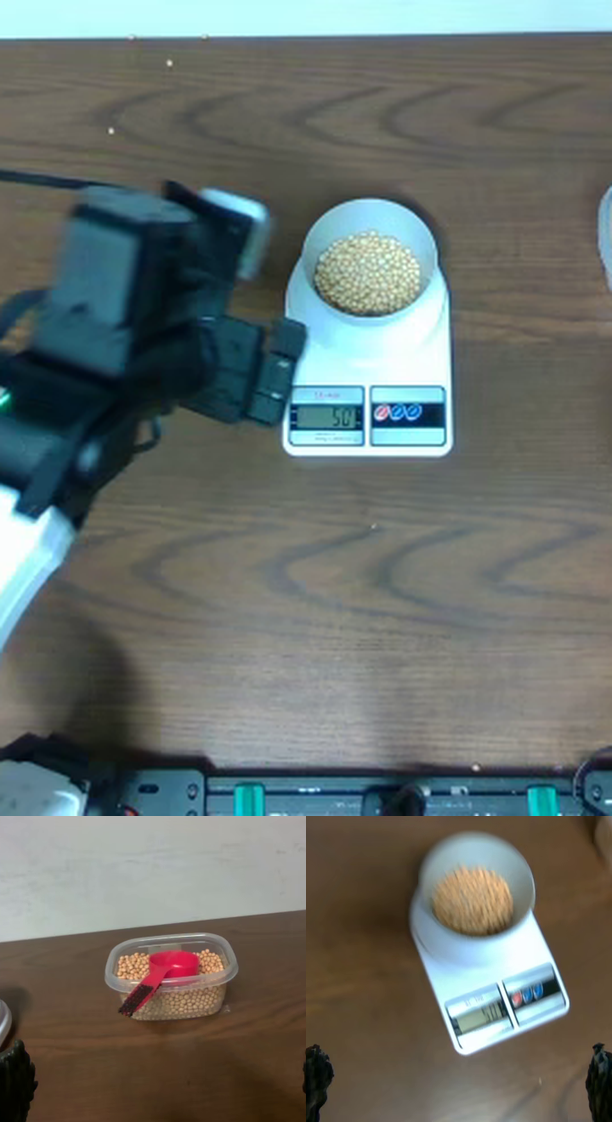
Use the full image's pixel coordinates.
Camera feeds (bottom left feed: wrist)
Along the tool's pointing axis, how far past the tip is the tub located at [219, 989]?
21.3 cm
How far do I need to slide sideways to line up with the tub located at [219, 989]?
6.7 cm to the right
